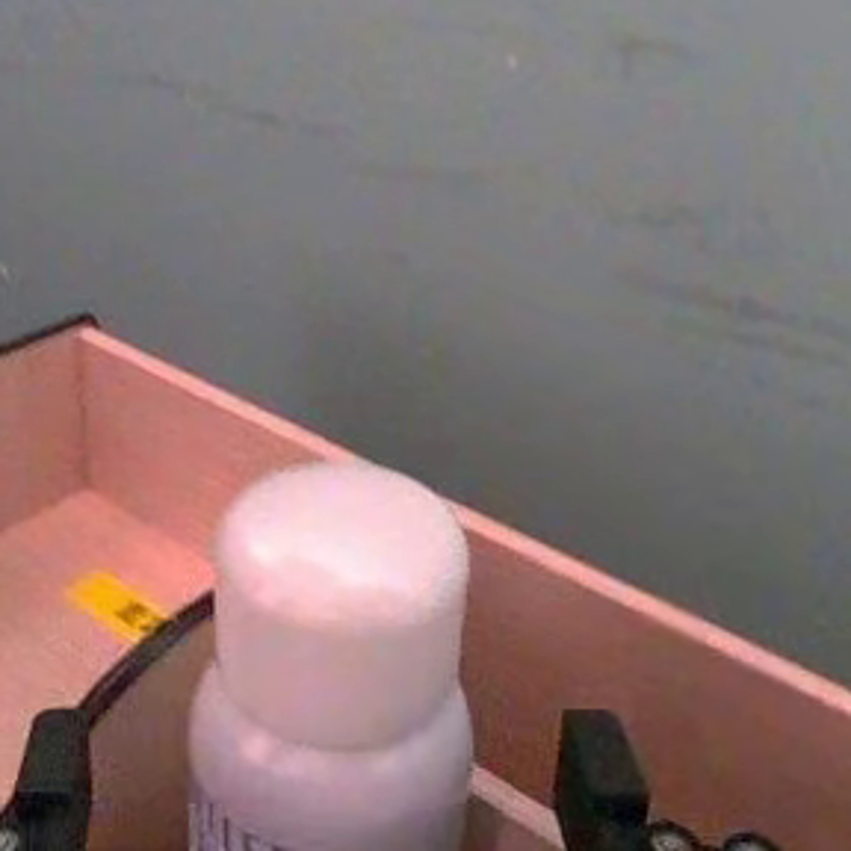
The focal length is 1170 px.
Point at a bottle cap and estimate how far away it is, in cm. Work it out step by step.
Location: (341, 556)
Opposite edges: (342, 462), (342, 749)
Size in the image = 749 − 462 = 287 px
True size ≈ 4.0 cm
Depth = focal length × true size ÷ size in the image = 1170 × 4.0 ÷ 287 = 16.3 cm
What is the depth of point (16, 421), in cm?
32.7
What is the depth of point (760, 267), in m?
0.290
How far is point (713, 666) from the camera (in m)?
0.224
